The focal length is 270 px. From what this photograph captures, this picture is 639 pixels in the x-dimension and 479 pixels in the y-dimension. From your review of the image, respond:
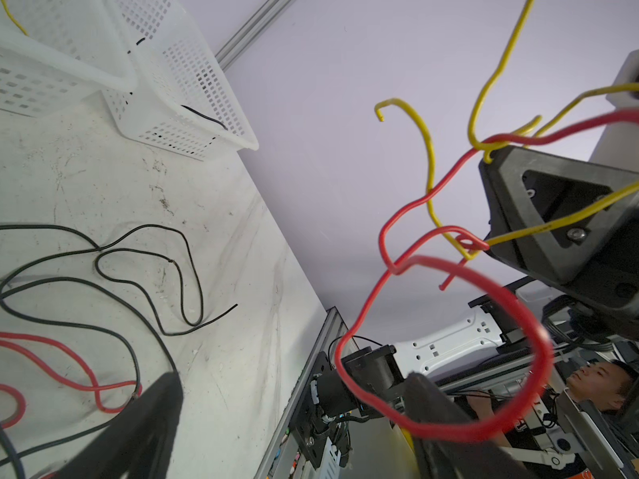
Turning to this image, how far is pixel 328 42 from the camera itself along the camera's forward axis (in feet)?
2.253

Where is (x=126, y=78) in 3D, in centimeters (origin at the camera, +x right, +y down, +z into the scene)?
(-19.7, -15.3, 25.5)

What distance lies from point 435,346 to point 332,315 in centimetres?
32.7

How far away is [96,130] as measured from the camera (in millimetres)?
320

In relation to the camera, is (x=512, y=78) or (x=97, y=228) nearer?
(x=97, y=228)

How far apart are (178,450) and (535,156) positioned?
337 mm

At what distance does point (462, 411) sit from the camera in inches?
3.13

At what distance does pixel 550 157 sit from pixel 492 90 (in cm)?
59.8

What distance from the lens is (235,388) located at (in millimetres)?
327

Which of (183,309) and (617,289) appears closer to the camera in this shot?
(617,289)

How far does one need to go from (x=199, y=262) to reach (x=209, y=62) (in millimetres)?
419

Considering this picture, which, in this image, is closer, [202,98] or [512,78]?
[202,98]

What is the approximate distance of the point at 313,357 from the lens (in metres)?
0.538

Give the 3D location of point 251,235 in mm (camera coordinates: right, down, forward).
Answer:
(-145, -8, 548)

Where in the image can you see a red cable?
(542, 352)

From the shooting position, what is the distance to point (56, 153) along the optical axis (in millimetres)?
258

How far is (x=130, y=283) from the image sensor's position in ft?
0.873

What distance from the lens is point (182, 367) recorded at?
0.905ft
